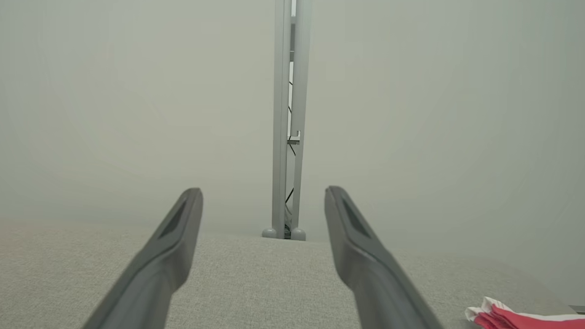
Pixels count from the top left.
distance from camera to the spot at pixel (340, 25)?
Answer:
About 65.7 cm.
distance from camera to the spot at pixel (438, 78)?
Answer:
About 68.3 cm.
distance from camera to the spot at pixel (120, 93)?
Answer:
About 68.8 cm.
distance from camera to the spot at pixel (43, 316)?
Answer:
About 28.8 cm.
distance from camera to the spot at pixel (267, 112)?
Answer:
About 70.9 cm.
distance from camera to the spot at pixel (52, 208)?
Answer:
About 77.6 cm.
